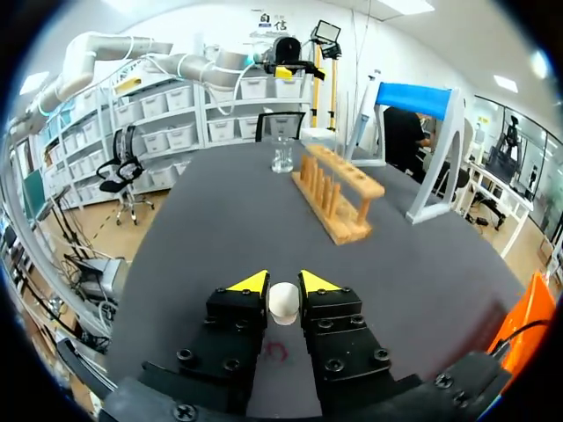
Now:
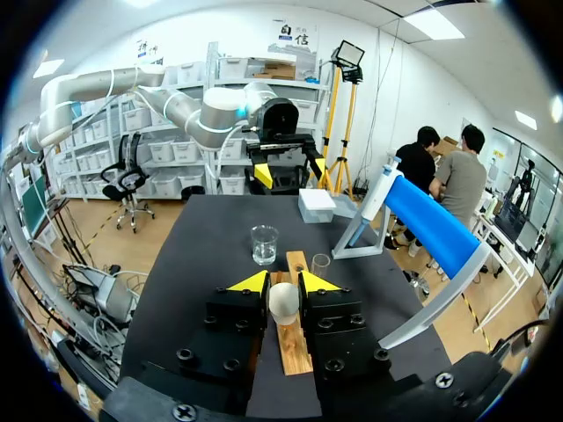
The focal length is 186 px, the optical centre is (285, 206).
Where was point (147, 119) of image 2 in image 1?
[139, 112]
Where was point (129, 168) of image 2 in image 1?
[125, 160]
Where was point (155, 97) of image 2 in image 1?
[166, 61]
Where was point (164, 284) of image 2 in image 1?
[184, 198]
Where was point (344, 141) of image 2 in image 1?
[331, 112]
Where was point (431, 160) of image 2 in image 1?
[415, 117]
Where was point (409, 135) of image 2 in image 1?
hidden
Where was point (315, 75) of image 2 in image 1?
hidden
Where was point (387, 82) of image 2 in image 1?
[365, 57]
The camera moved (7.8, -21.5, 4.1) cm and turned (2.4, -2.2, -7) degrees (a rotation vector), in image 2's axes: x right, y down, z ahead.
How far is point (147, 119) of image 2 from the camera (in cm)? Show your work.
Same point in image 1: (139, 112)
Lens distortion: too large to triangulate
Depth by eye ≈ 146.0 cm
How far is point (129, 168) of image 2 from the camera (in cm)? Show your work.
Same point in image 1: (125, 160)
Lens distortion: too large to triangulate
Depth by eye ≈ 139.5 cm
